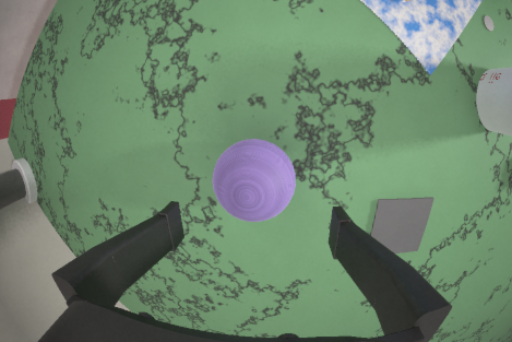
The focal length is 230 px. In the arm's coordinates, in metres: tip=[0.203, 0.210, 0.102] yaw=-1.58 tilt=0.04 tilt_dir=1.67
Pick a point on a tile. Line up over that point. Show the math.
Tile: at (401, 223)
Spot straight below the gripper: (259, 206)
Offset right in the image: about 0.146 m
Offset up in the image: about -0.056 m
Image right, in the arm's axes = (cos(yaw), sin(yaw)) = (cos(-1.58), sin(-1.58)) = (-0.009, -1.000)
Image up, in the arm's axes = (-sin(yaw), cos(yaw)) = (1.000, -0.009)
Move = offset right * image right + offset up * image up = 0.146 * (-0.009, -1.000) + (-0.056) * (1.000, -0.009) = (-0.057, -0.145) m
Target = tip + move = (0.203, 0.210) + (-0.057, -0.145) = (0.146, 0.065) m
Distance to move = sqrt((-0.057)^2 + (-0.145)^2) = 0.156 m
Lined up before moving (within 0.02 m)? 0.156 >= 0.02, so no
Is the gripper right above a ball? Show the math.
Ball: at (253, 180)
Spot straight below the gripper: (259, 206)
Offset right in the image: about -0.003 m
Offset up in the image: about 0.018 m
Image right, in the arm's axes = (cos(yaw), sin(yaw)) = (cos(-1.58), sin(-1.58)) = (-0.009, -1.000)
Image up, in the arm's axes = (-sin(yaw), cos(yaw)) = (1.000, -0.009)
Move = offset right * image right + offset up * image up = -0.003 * (-0.009, -1.000) + 0.018 * (1.000, -0.009) = (0.018, 0.003) m
Target = tip + move = (0.203, 0.210) + (0.018, 0.003) = (0.221, 0.213) m
Distance to move = sqrt(0.018^2 + 0.003^2) = 0.018 m
Lined up (within 0.02 m)? 0.018 < 0.02, so yes
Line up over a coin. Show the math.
Coin: at (488, 23)
Spot straight below the gripper: (259, 206)
Offset right in the image: about 0.268 m
Offset up in the image: about 0.181 m
Image right, in the arm's axes = (cos(yaw), sin(yaw)) = (cos(-1.58), sin(-1.58)) = (-0.009, -1.000)
Image up, in the arm's axes = (-sin(yaw), cos(yaw)) = (1.000, -0.009)
Move = offset right * image right + offset up * image up = 0.268 * (-0.009, -1.000) + 0.181 * (1.000, -0.009) = (0.179, -0.270) m
Target = tip + move = (0.203, 0.210) + (0.179, -0.270) = (0.382, -0.060) m
Distance to move = sqrt(0.179^2 + (-0.270)^2) = 0.324 m
Lined up before moving (within 0.02 m)? 0.324 >= 0.02, so no
